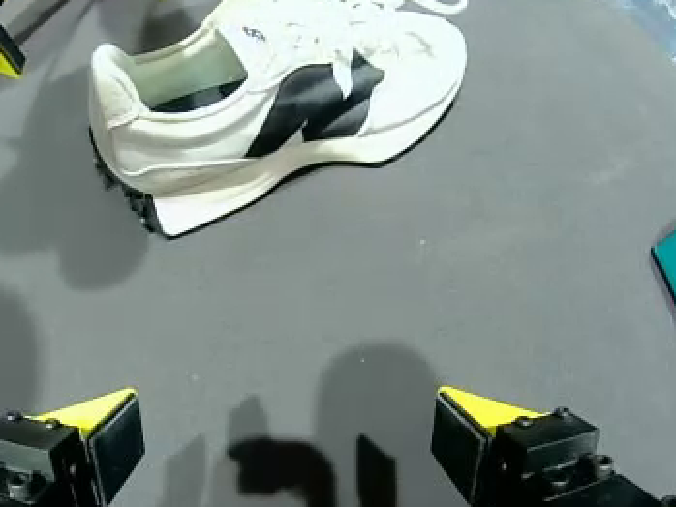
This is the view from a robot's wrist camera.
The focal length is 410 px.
If I'm looking through this camera, how far away is the shoe located at column 279, row 95? Use centimeters. A rough figure will do. Write numbers in words.
twenty-one centimetres

What's the camera's distance to the spot at pixel column 603, row 316? Use centimeters. A rough figure will do. Write numbers in words.
twenty-five centimetres

What's the camera's distance to the spot at pixel column 614, row 93? Use centimeters. A rough figure will do. Write numbers in words.
thirty-six centimetres

Tell me: the spot at pixel column 268, row 41 or the spot at pixel column 124, row 254, which is nearer the camera?
the spot at pixel column 268, row 41

Say which is more distant from the camera: the spot at pixel column 103, row 60 or the spot at pixel column 522, row 318.
the spot at pixel column 522, row 318

I'd like the distance from the camera to the spot at pixel column 558, row 130. Use centimeters. A rough figure will do. Write numbers in words.
thirty-two centimetres

The spot at pixel column 522, row 318 from the shoe located at column 279, row 95, distance? Use centimeters. A rough figure will do. Write numbers in words.
twenty centimetres

